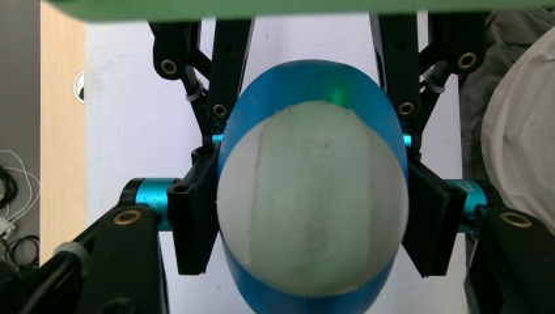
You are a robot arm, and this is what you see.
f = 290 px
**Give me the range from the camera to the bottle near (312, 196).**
The distance from the camera to the bottle near (312, 196) is 2.4 inches.

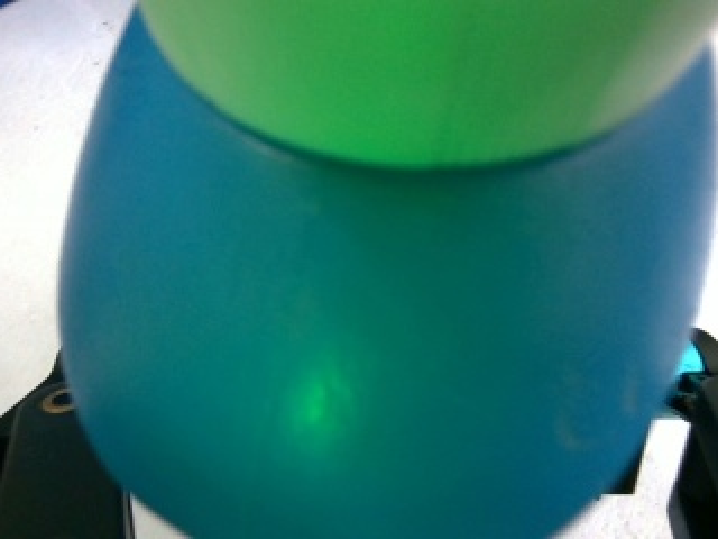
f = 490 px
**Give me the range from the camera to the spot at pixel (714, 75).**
The distance from the camera to the spot at pixel (714, 75) is 10.7 inches.

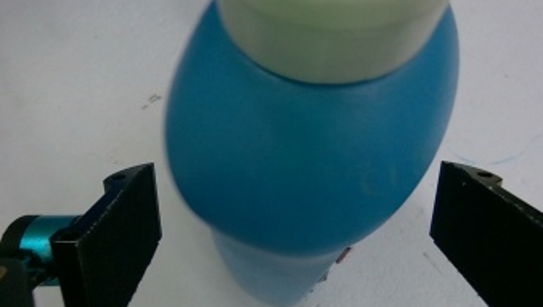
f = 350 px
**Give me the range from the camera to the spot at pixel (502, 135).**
The distance from the camera to the spot at pixel (502, 135) is 9.5 inches.

